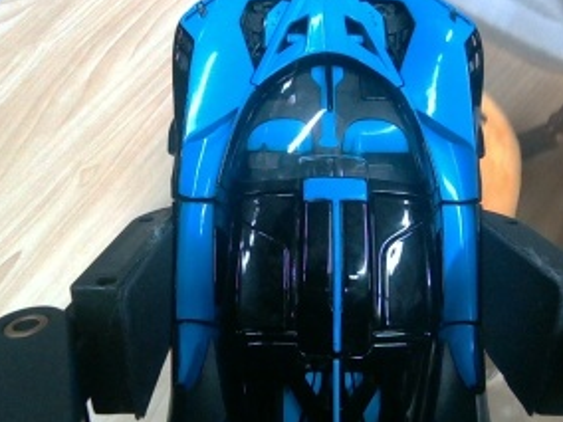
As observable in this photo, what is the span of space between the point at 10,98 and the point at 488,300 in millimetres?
394

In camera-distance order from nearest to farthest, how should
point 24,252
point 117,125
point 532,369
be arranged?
point 532,369 < point 24,252 < point 117,125

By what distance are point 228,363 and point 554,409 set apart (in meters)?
0.056

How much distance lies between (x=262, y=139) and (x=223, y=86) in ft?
0.044

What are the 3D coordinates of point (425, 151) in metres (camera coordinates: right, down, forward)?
(0.028, -0.012, 0.084)

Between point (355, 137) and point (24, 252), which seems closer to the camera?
point (355, 137)

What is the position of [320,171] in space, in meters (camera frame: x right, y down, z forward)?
(0.007, -0.008, 0.083)

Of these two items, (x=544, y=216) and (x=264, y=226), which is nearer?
(x=264, y=226)

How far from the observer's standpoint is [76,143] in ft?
1.102

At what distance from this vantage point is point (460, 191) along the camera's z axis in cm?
8.4

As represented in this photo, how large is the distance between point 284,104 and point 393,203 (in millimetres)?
29

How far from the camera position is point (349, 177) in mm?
82

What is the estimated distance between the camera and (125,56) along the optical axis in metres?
0.358

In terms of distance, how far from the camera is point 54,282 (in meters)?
0.303

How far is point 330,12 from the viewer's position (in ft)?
0.285

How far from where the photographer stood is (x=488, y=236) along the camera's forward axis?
0.085m

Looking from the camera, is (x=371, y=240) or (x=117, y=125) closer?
(x=371, y=240)

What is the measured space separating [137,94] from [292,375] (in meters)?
0.318

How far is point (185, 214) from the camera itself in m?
0.084

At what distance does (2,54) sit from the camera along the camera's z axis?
36.9cm

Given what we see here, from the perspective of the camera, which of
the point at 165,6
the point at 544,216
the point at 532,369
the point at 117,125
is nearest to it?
the point at 532,369

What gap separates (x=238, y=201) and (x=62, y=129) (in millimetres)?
311

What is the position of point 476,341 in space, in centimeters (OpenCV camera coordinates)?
(3.7, 2.5, 8.0)
